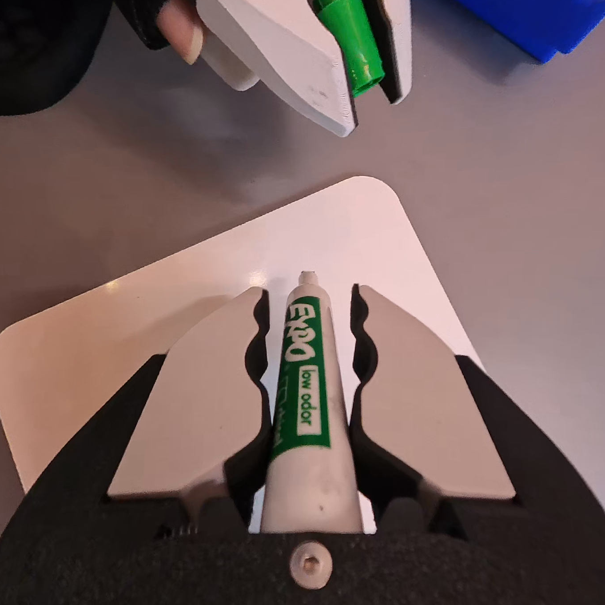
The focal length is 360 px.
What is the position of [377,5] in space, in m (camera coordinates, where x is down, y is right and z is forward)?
(-0.089, 0.023, 0.111)

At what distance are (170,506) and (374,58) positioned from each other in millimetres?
129

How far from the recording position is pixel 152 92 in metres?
0.213

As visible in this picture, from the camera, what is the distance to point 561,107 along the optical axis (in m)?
0.205

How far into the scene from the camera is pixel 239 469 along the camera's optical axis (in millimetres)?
68

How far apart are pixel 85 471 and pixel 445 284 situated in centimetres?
17.3

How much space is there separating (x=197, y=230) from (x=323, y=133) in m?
0.090

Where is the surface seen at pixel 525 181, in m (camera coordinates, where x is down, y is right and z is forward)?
(-0.066, 0.124, 0.197)

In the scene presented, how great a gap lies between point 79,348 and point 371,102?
208mm

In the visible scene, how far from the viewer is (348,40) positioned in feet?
0.360

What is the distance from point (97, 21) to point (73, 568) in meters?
0.272

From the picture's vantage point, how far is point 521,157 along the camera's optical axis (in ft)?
0.656

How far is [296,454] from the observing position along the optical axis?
6.7 cm

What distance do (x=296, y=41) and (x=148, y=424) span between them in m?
0.107

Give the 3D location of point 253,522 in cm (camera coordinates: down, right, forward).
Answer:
(10.6, -2.3, 16.8)

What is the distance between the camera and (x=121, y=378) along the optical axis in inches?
7.20

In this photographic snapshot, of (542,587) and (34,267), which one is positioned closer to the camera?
(542,587)

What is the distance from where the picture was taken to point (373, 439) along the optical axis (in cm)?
7.0

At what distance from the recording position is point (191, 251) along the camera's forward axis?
0.194m
